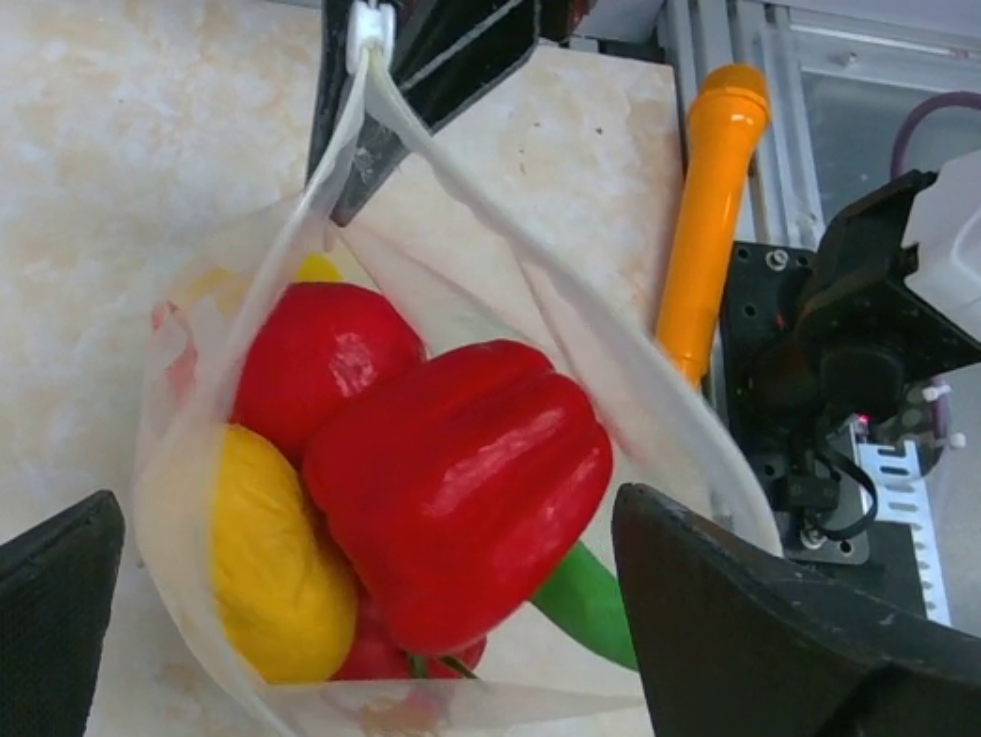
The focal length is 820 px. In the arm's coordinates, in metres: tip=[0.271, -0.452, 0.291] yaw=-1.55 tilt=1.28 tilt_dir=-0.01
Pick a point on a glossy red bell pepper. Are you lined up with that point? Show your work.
Glossy red bell pepper: at (461, 457)
Spot straight below the gripper: (320, 657)
Error right in the picture: about 0.031 m
Error up in the picture: about 0.031 m
Picture right, in the arm's axes = (cos(yaw), sin(yaw)) = (cos(-1.55), sin(-1.55)) = (0.021, -1.000)
Picture up, in the arm's axes = (-sin(yaw), cos(yaw)) = (1.000, 0.021)
Move = error right * picture right + error up * picture up = 0.031 * (0.021, -1.000) + 0.031 * (1.000, 0.021) = (0.032, -0.030) m
Target = tip + move = (0.271, -0.452) + (0.032, -0.030) = (0.303, -0.482) m
Distance to move = sqrt(0.032^2 + (-0.030)^2) = 0.044 m
Lined up (within 0.02 m)? 0.044 >= 0.02, so no
